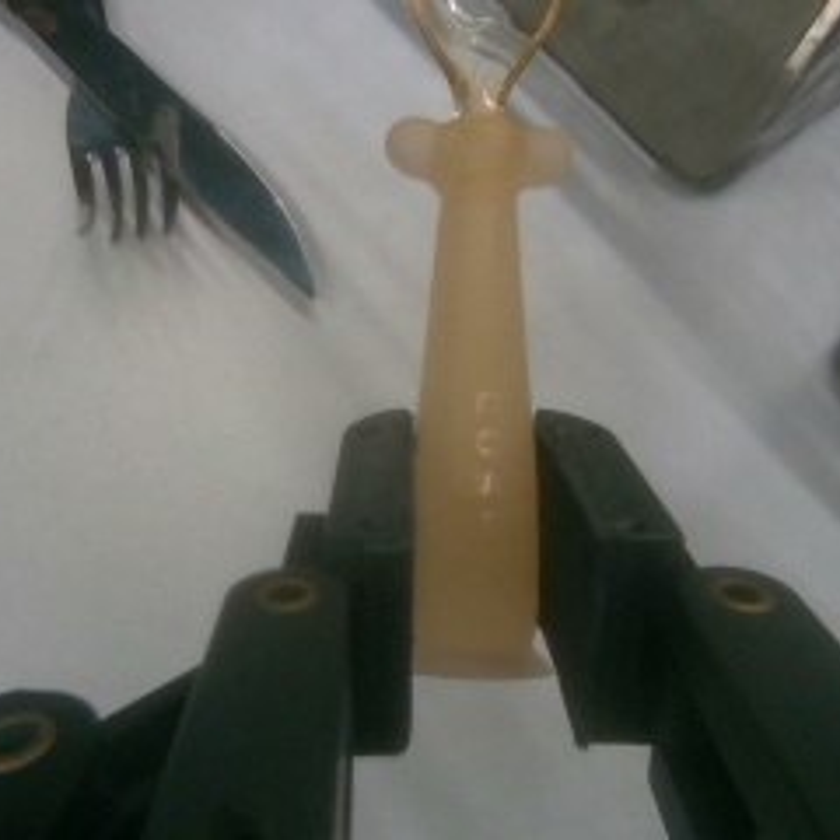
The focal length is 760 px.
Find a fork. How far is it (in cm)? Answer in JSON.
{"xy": [99, 148], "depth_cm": 17.7}
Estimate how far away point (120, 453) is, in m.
0.157
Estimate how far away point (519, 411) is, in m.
0.085
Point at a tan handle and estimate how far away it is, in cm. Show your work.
Location: (474, 155)
Endpoints: (479, 113), (479, 677)
Size in pixels = 677 - 113 = 564 px
Actual size: about 6.6 cm
Depth = focal length * actual size / size in pixels = 760 * 6.6 / 564 = 8.9 cm
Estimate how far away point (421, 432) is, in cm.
8.8
